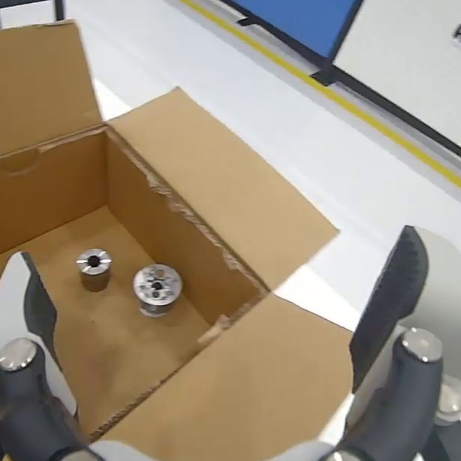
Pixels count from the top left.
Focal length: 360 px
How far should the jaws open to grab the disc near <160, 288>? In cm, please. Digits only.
6.0
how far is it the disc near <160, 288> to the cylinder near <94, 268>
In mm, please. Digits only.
86
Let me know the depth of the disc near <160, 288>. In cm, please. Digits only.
47.0
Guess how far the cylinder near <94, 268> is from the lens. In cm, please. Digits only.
45.2
